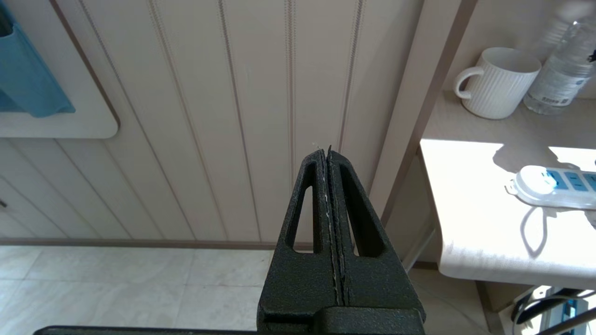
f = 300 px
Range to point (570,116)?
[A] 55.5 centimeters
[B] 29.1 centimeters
A
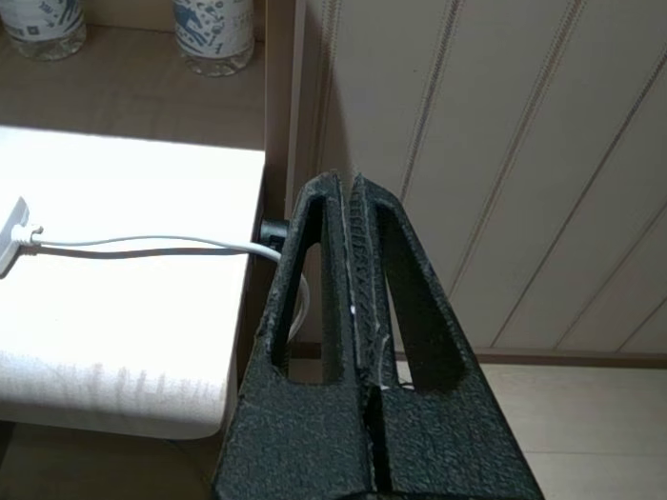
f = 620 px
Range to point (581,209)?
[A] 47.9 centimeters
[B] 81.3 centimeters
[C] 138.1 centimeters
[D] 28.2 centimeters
B
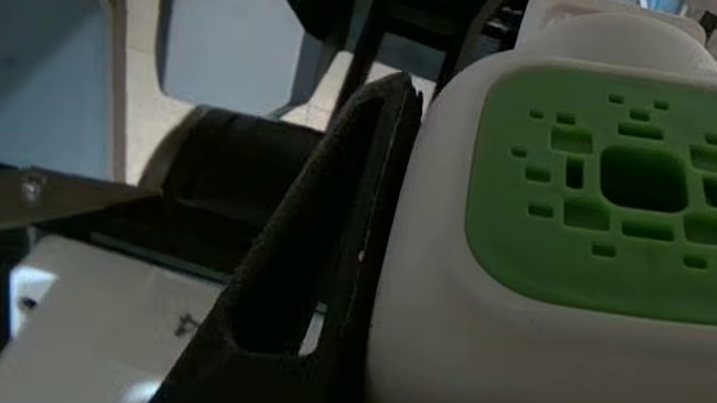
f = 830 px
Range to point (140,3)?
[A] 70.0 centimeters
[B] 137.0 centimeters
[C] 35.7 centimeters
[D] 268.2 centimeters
B
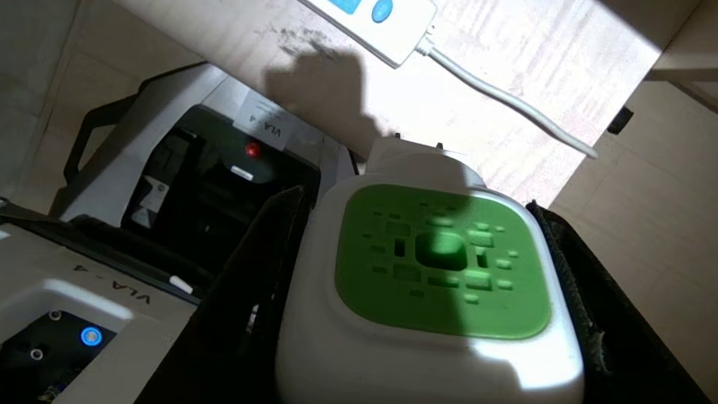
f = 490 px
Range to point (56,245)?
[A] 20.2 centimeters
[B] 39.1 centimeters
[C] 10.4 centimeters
B
